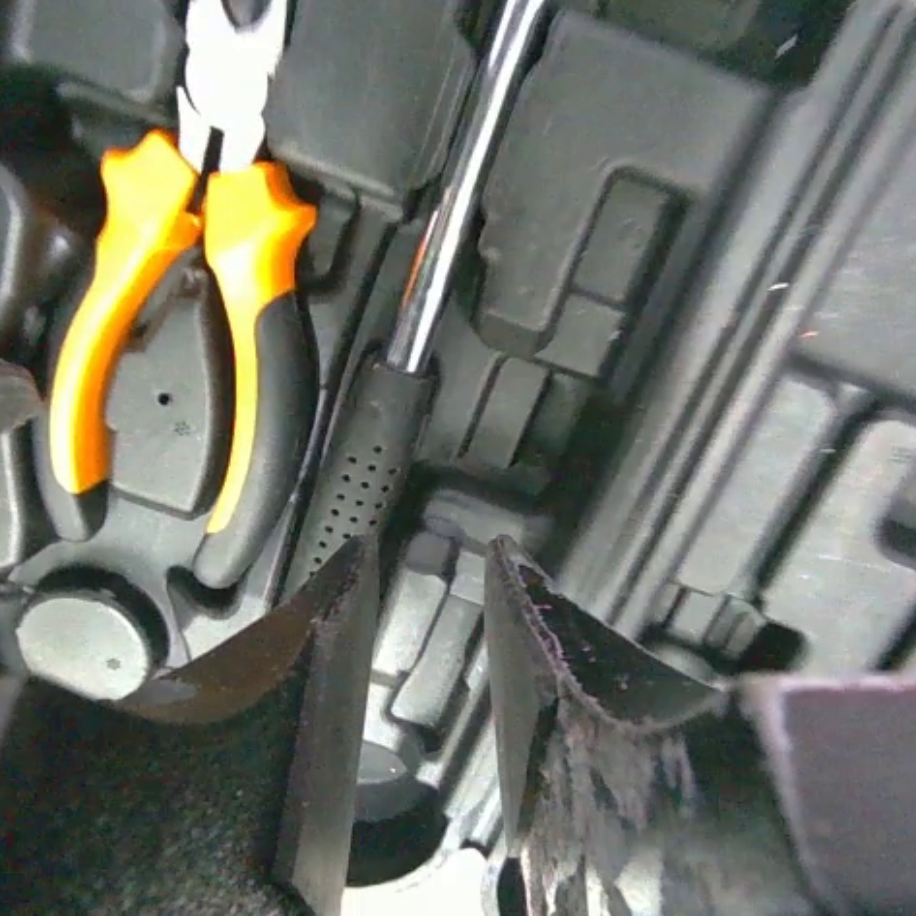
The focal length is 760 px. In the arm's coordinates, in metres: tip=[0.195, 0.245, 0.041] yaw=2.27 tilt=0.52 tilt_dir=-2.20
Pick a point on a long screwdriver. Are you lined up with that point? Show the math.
Long screwdriver: pixel (368, 459)
Spot straight below the gripper: (441, 516)
Offset right in the picture ≈ -0.015 m
Offset up in the picture ≈ 0.014 m
Picture right, in the arm's axes = (cos(yaw), sin(yaw)) = (cos(2.27), sin(2.27)) = (-0.644, 0.765)
Picture up, in the arm's axes = (-sin(yaw), cos(yaw)) = (-0.765, -0.644)
Move = offset right × picture right + offset up × picture up = -0.015 × (-0.644, 0.765) + 0.014 × (-0.765, -0.644) = (-0.001, -0.020) m
Goal = tip + move = (0.195, 0.245) + (-0.001, -0.020) = (0.194, 0.225) m
Length of the move = √((-0.001)² + (-0.020)²) = 0.02002 m
Lined up (within 0.02 m)? 0.02002 ≥ 0.02, so no
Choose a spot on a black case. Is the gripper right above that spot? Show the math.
Black case: pixel (742, 345)
Spot straight below the gripper: (441, 516)
Offset right in the picture ≈ 0.057 m
Offset up in the picture ≈ 0.041 m
Picture right, in the arm's axes = (cos(yaw), sin(yaw)) = (cos(2.27), sin(2.27)) = (-0.644, 0.765)
Picture up, in the arm's axes = (-sin(yaw), cos(yaw)) = (-0.765, -0.644)
Move = offset right × picture right + offset up × picture up = 0.057 × (-0.644, 0.765) + 0.041 × (-0.765, -0.644) = (-0.068, 0.017) m
Goal = tip + move = (0.195, 0.245) + (-0.068, 0.017) = (0.127, 0.262) m
Length of the move = √((-0.068)² + 0.017²) = 0.070 m
Lined up (within 0.02 m)? 0.070 ≥ 0.02, so no
